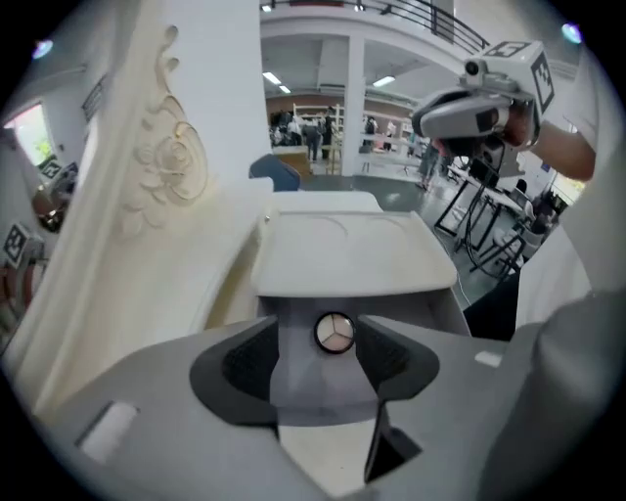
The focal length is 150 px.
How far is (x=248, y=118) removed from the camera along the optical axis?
42.8 centimetres

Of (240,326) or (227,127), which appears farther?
(227,127)

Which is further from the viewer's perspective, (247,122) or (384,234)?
(247,122)

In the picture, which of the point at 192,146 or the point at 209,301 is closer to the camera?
the point at 209,301

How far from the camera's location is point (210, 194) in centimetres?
24.7

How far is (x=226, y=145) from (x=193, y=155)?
165 millimetres

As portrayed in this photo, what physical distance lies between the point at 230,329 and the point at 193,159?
288 mm

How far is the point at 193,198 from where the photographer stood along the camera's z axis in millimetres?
206

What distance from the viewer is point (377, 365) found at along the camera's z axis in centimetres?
6.1

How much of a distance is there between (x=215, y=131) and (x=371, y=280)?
432mm

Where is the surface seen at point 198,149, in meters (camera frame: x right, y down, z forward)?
(-0.212, -0.181, 0.196)

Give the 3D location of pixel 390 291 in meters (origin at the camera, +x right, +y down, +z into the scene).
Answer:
(0.085, 0.048, 0.152)

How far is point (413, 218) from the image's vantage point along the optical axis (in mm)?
236

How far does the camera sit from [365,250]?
0.189 metres

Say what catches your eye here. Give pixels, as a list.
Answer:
- small round compact (335, 333)
- open drawer (319, 387)

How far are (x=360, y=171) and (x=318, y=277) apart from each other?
10.470ft

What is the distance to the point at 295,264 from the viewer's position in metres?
0.167

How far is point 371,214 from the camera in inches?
9.56
